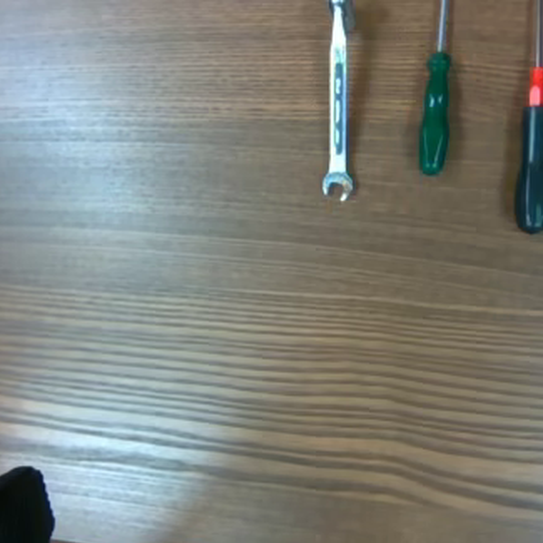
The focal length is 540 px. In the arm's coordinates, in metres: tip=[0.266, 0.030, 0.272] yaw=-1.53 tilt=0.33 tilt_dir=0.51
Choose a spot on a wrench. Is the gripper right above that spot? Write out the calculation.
Wrench: pixel (340, 81)
Going straight down, the gripper lands at: (376, 293)
Offset right in the picture ≈ -0.024 m
Offset up in the picture ≈ 0.137 m
Picture right, in the arm's axes = (cos(yaw), sin(yaw)) = (cos(-1.53), sin(-1.53)) = (0.041, -0.999)
Picture up, in the arm's axes = (-sin(yaw), cos(yaw)) = (0.999, 0.041)
Move = offset right × picture right + offset up × picture up = -0.024 × (0.041, -0.999) + 0.137 × (0.999, 0.041) = (0.136, 0.030) m
New position = tip + move = (0.266, 0.030) + (0.136, 0.030) = (0.402, 0.060) m
Distance to move = √(0.136² + 0.030²) = 0.139 m
Lined up (within 0.02 m)? 0.139 ≥ 0.02, so no
